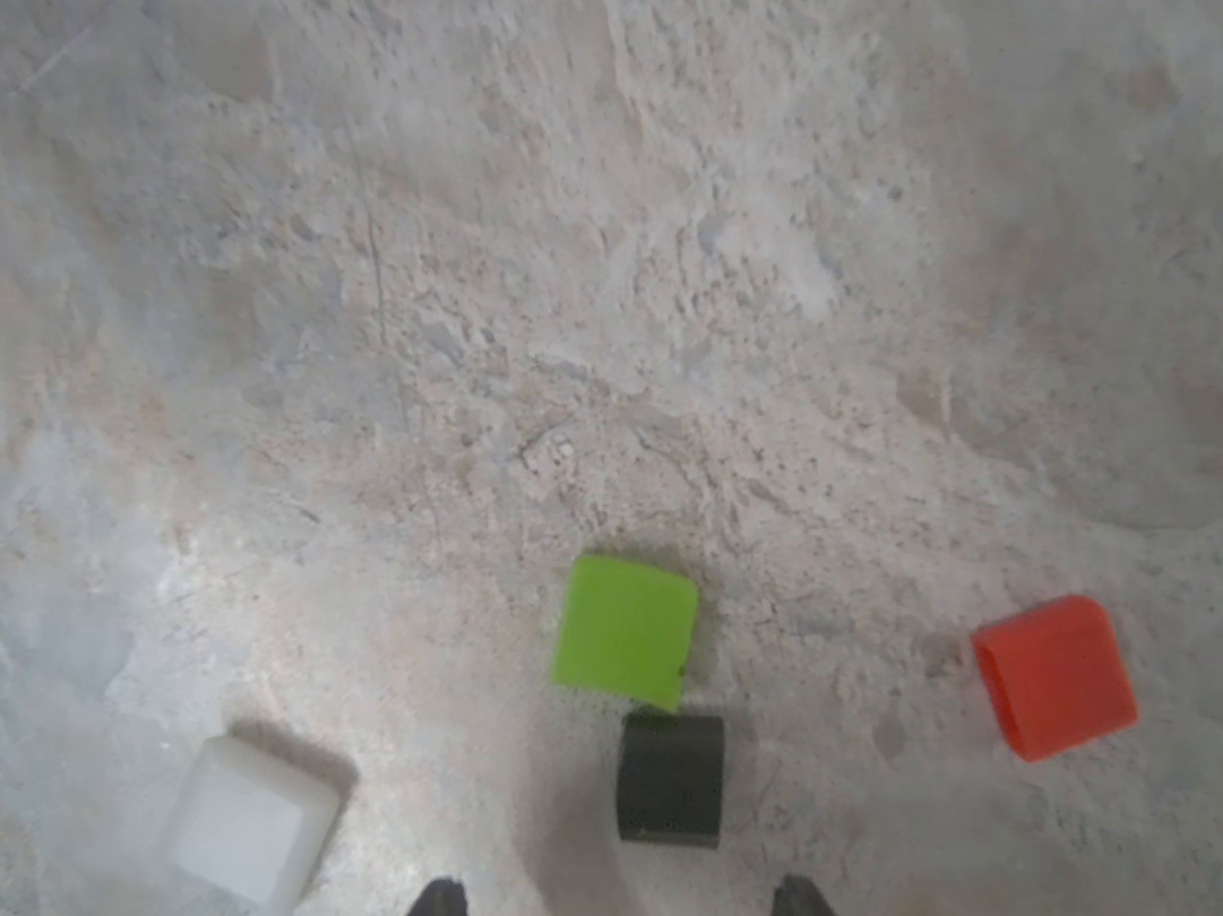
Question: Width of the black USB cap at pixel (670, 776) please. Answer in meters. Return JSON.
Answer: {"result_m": 0.015}

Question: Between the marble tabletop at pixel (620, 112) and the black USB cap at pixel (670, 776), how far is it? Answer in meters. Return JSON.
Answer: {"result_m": 0.088}

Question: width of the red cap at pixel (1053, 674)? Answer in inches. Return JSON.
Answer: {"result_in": 0.7}

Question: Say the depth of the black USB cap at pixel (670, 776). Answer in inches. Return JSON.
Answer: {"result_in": 4.1}

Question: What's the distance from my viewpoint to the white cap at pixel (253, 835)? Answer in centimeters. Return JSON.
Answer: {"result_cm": 11.3}

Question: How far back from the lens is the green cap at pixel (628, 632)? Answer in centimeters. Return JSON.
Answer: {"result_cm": 10.4}

